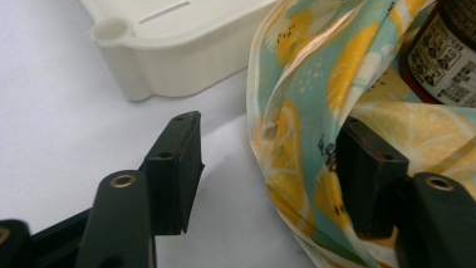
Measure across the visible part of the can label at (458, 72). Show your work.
Physical size ≈ 2.4 cm
Endpoints: (438, 99), (475, 53)
Size in pixels = √((475 − 438)² + (99 − 53)²) = 59 px
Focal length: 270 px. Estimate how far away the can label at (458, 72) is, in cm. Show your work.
Distance from the camera = focal length × physical size / size in pixels = 270 × 2.4 / 59 = 11.0 cm
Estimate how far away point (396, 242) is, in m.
0.065
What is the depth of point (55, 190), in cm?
11.0
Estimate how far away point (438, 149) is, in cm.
9.3
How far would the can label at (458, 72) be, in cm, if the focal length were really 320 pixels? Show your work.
Distance from the camera = focal length × physical size / size in pixels = 320 × 2.4 / 59 = 13.0 cm
